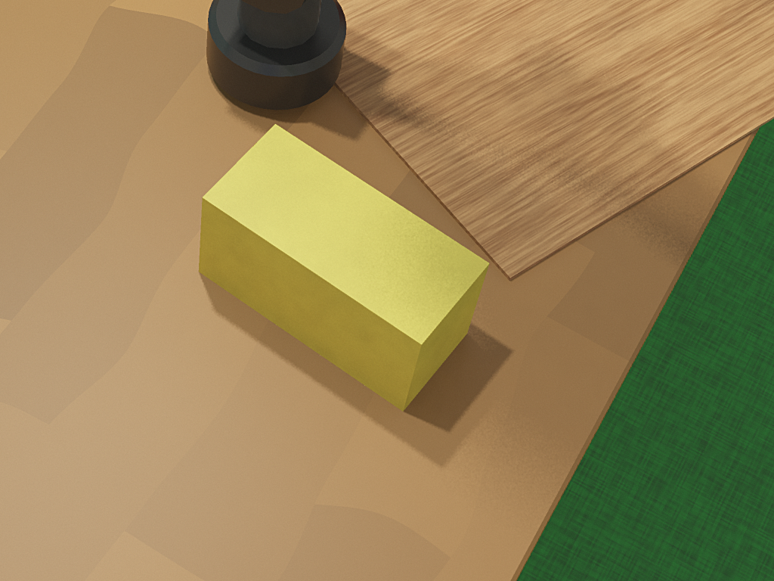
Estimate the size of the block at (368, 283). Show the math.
True span ≈ 13.7 cm
Opposite edges: (218, 181), (457, 344)
Apparent span = √((457 - 218)² + (344 - 181)²) = 289 px
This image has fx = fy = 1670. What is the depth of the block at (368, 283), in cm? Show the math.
Depth = focal length × true span / apparent span = 1670 × 13.7 / 289 = 79.2 cm
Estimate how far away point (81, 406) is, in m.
0.769
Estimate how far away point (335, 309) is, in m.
0.760
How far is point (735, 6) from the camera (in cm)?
95.1
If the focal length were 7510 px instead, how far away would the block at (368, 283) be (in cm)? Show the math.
Depth = focal length × true span / apparent span = 7510 × 13.7 / 289 = 356.0 cm
